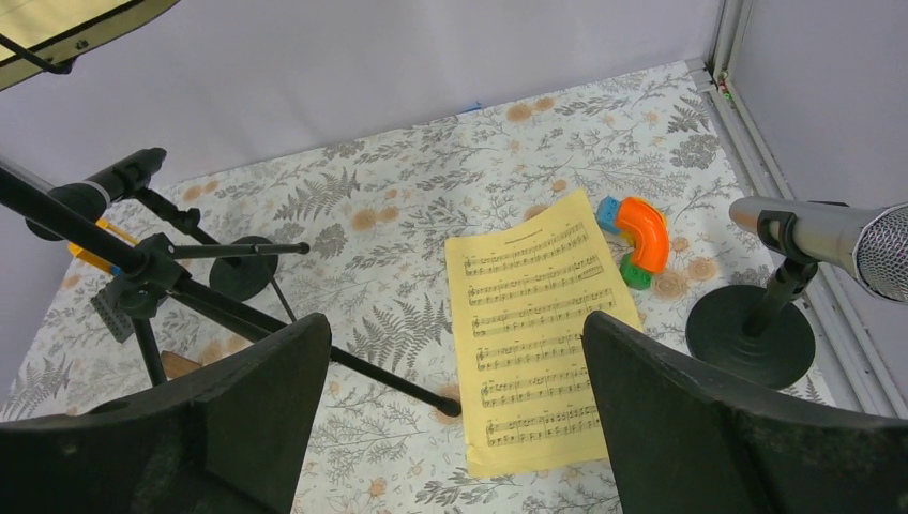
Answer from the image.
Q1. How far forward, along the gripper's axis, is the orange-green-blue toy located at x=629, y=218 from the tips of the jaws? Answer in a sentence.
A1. For the fingertips to be even with the orange-green-blue toy located at x=629, y=218, the arm must advance 28.4 centimeters.

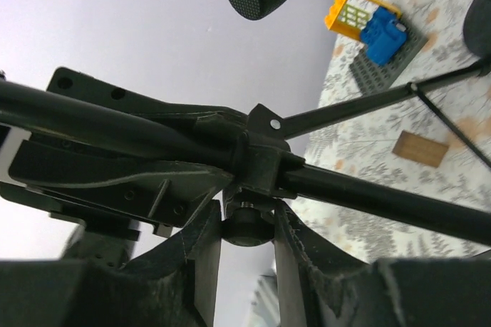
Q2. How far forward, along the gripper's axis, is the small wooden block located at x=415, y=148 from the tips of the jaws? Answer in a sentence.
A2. For the fingertips to be even with the small wooden block located at x=415, y=148, the arm must advance 15.9 centimeters.

